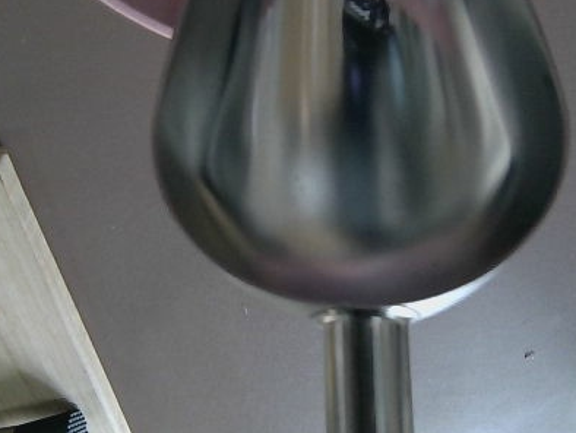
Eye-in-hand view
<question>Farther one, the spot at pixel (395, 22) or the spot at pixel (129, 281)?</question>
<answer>The spot at pixel (129, 281)</answer>
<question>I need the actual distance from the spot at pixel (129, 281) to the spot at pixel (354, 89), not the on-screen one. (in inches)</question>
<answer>Around 10.8 in</answer>
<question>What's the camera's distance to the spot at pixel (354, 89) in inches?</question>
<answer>Around 5.2 in</answer>
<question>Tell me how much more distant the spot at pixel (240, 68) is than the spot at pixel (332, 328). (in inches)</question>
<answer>Around 0.8 in</answer>
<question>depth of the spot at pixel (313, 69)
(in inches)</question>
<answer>Around 5.3 in</answer>
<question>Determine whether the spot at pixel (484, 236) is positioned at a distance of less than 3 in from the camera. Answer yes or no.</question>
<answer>No</answer>
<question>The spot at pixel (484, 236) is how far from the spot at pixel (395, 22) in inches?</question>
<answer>Around 1.8 in</answer>
